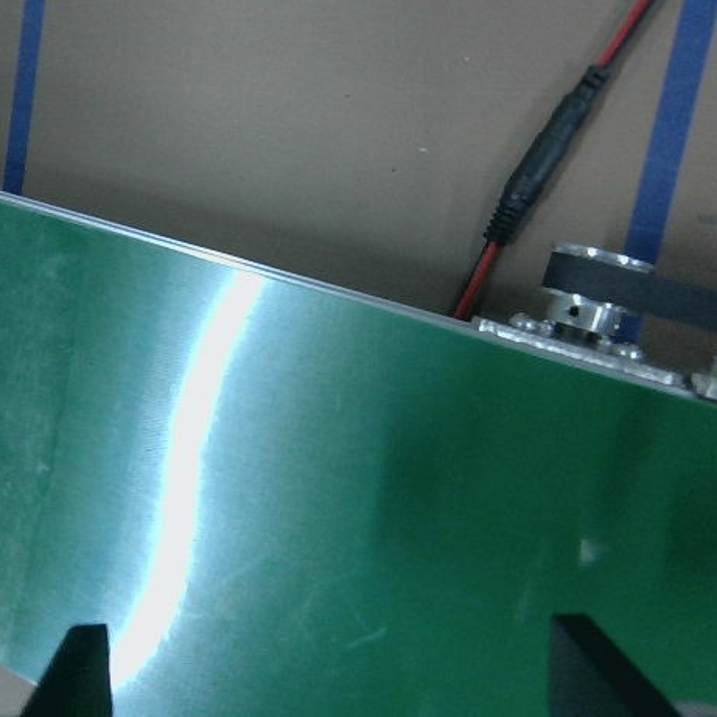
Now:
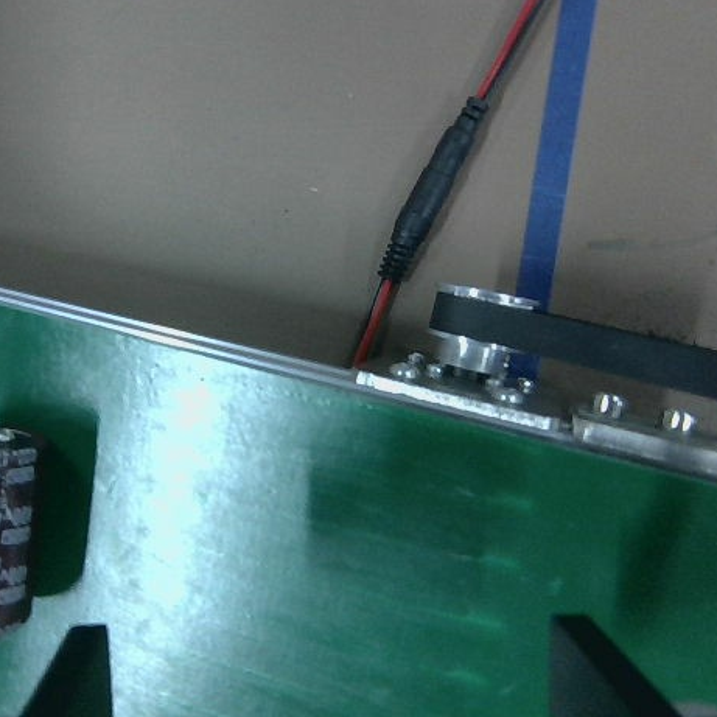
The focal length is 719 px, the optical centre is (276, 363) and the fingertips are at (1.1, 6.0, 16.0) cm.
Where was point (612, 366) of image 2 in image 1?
out of view
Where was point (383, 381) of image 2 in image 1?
[506, 331]
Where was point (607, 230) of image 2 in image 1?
out of view
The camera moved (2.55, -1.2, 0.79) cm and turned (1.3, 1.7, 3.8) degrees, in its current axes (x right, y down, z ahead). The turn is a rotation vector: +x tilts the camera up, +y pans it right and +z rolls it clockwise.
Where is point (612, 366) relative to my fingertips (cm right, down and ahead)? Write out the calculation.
Match in image 1: out of view, so can't triangulate
Estimated depth: about 16.9 cm
Right of the camera = (x - centre x) * depth / focal length = (612 - 276) * 16.9 / 719 = 7.9 cm
Down from the camera = (y - centre y) * depth / focal length = (366 - 363) * 16.9 / 719 = 0.1 cm
From the fingertips = (right, down, depth) - fingertips = (7.9, 0.1, 16.9) - (1.1, 6.0, 16.0) = (6.8, -5.9, 0.9) cm
Is that point where the fingertips would close? no
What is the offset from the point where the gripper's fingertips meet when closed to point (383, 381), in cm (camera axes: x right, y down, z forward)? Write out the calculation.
Match in image 1: (506, 331)
Lens distortion: small
Without the rotation = (506, 331) rotated by (-1.3, -1.7, -3.8) degrees = (480, 333)
Shift in x = 480 - 383 = 97 px
Pixels from centre = 480 - 276 = 204 px
Depth = (focal length * move right - pixels from centre * move ahead) / shift = (719 * 2.55 - 204 * 0.79) / 97 = (1833.45 - 161.16) / 97 = 1672.29 / 97 = 17.2 cm
Right of the camera = (x - centre x) * depth / focal length = (383 - 276) * 17.2 / 719 = 2.6 cm
Down from the camera = (y - centre y) * depth / focal length = (381 - 363) * 17.2 / 719 = 0.4 cm
From the fingertips = (right, down, depth) - fingertips = (2.6, 0.4, 17.2) - (1.1, 6.0, 16.0) = (1.5, -5.6, 1.2) cm
Is that point where the fingertips would close? no
